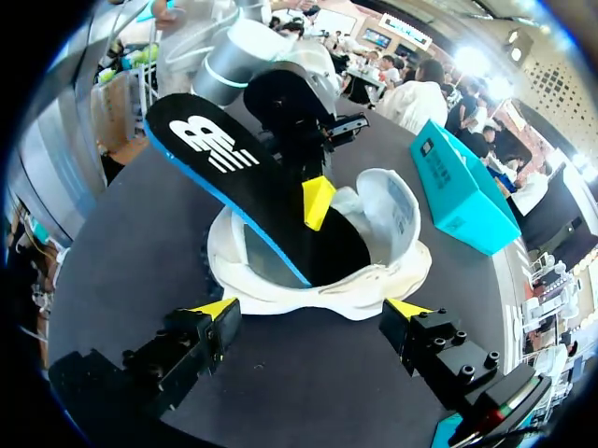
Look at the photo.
The straight-line distance between the insole @ <253, 178> and the shoe @ <374, 271> is eleven centimetres.
The range from the camera to the shoe @ <374, 271> is fourteen centimetres.
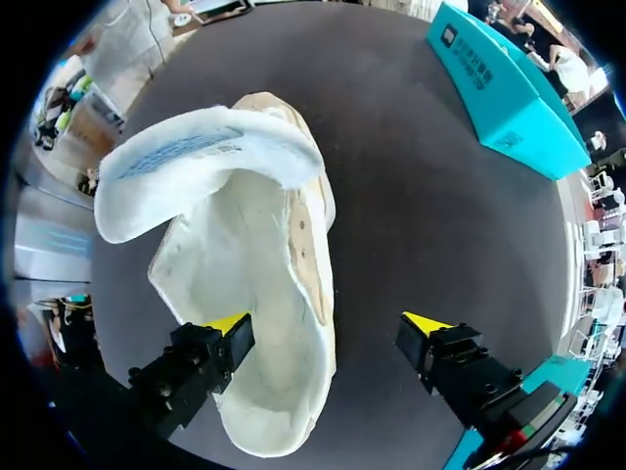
The straight-line distance between the surface at <448, 352> and the surface at <434, 207> is eighteen centimetres.
The range from the camera to the surface at <340, 279> is nineteen centimetres.
